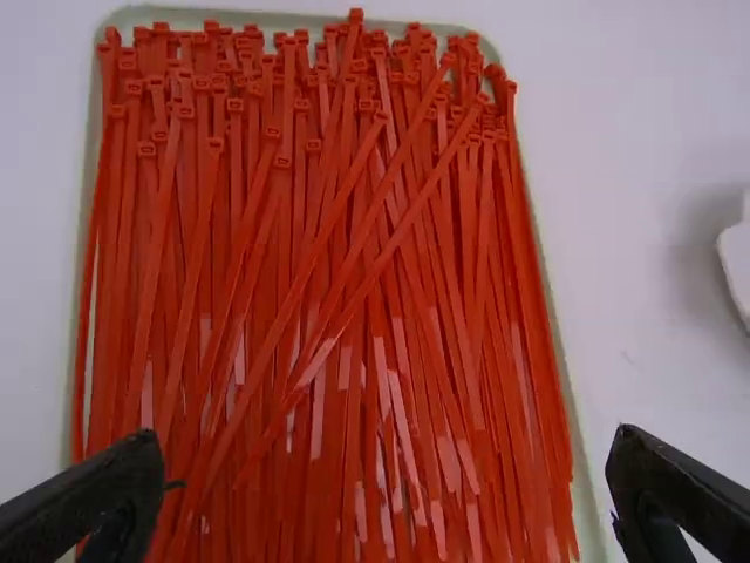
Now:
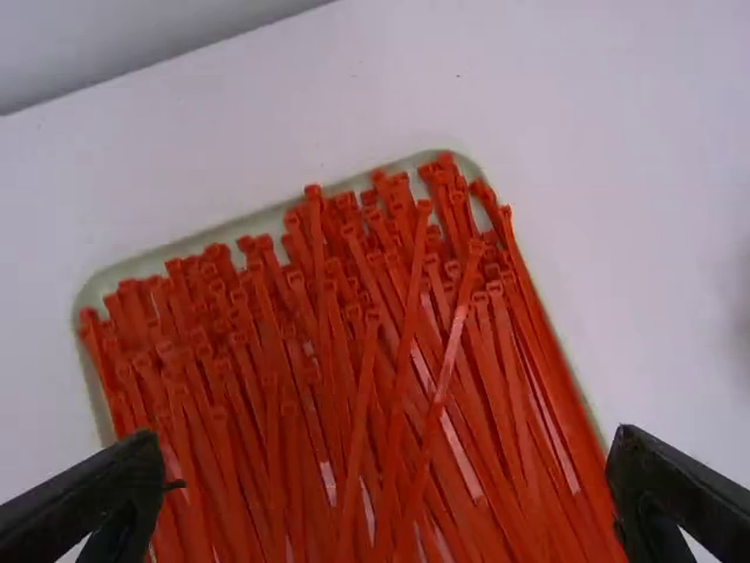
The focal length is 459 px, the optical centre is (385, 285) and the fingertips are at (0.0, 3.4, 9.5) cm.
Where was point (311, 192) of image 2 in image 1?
[355, 13]
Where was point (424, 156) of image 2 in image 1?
[455, 30]
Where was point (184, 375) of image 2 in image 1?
[193, 103]
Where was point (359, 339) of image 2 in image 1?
[362, 131]
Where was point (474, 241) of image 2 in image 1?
[479, 99]
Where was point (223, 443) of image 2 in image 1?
[210, 171]
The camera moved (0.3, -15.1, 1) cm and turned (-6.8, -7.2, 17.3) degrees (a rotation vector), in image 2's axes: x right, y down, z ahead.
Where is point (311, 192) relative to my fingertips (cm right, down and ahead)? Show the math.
Same point in image 1: (355, 13)
Lens distortion: small
Without the rotation = (355, 13) rotated by (6.8, 7.2, -17.3) degrees = (318, -47)
Disparity in y = -47 - 192 = -239 px
Pixels from centre = -47 - 285 = -332 px
Depth = (focal length * move down - pixels from centre * move ahead) / disparity = (459 * (-15.1) - (-332) * 1) / (-239) = (-6930.9 - (-332)) / (-239) = -6598.9 / (-239) = 27.6 cm
Right of the camera = (x - centre x) * depth / focal length = (311 - 385) * 27.6 / 459 = -4.4 cm
Down from the camera = (y - centre y) * depth / focal length = (192 - 285) * 27.6 / 459 = -5.6 cm
From the fingertips = (right, down, depth) - fingertips = (-4.4, -5.6, 27.6) - (0.0, 3.4, 9.5) = (-4.4, -9.0, 18.1) cm
Is that point where the fingertips would close? no
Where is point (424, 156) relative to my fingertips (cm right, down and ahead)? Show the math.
Same point in image 1: (455, 30)
Lens distortion: small
Without the rotation = (455, 30) rotated by (6.8, 7.2, -17.3) degrees = (426, -71)
Disparity in y = -71 - 156 = -227 px
Pixels from centre = -71 - 285 = -356 px
Depth = (focal length * move down - pixels from centre * move ahead) / disparity = (459 * (-15.1) - (-356) * 1) / (-227) = (-6930.9 - (-356)) / (-227) = -6574.9 / (-227) = 29.0 cm
Right of the camera = (x - centre x) * depth / focal length = (424 - 385) * 29.0 / 459 = 2.5 cm
Down from the camera = (y - centre y) * depth / focal length = (156 - 285) * 29.0 / 459 = -8.2 cm
From the fingertips = (right, down, depth) - fingertips = (2.5, -8.2, 29.0) - (0.0, 3.4, 9.5) = (2.5, -11.6, 19.5) cm
Is that point where the fingertips would close? no
